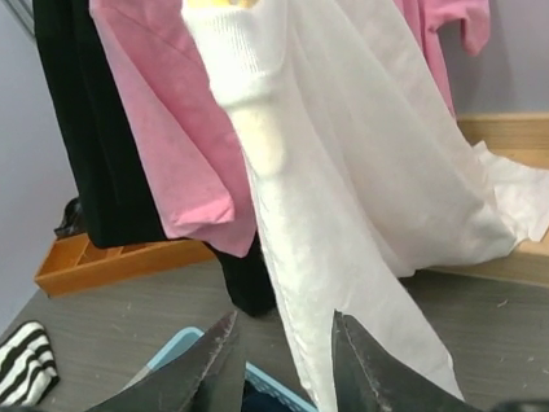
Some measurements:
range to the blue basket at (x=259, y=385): 0.515 m
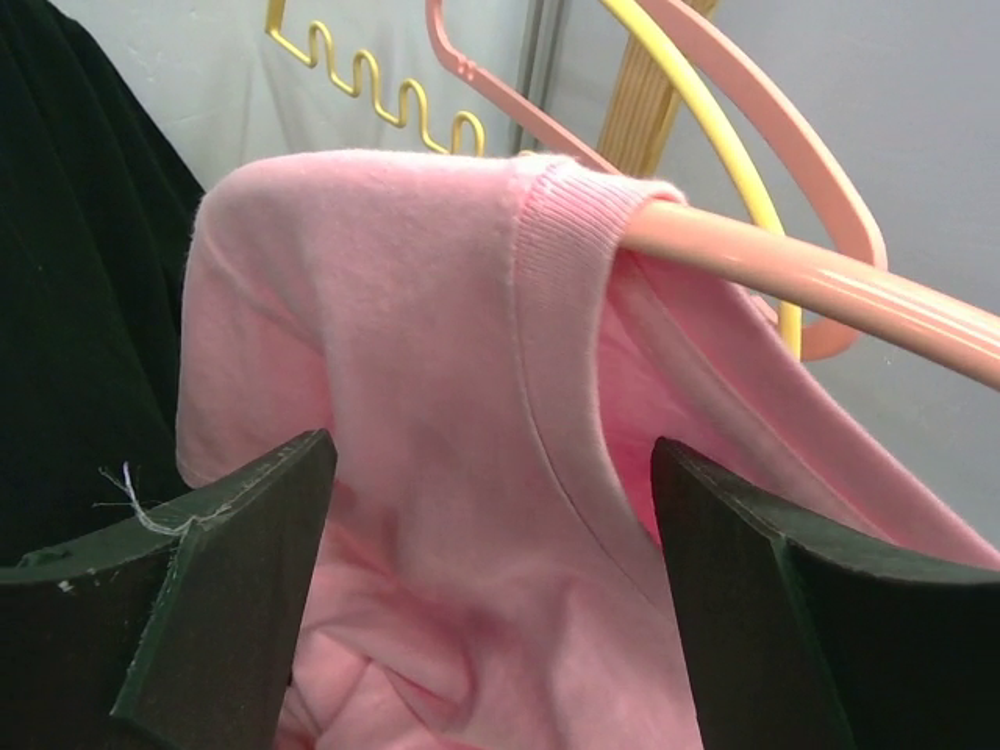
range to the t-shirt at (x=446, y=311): 0.125 m
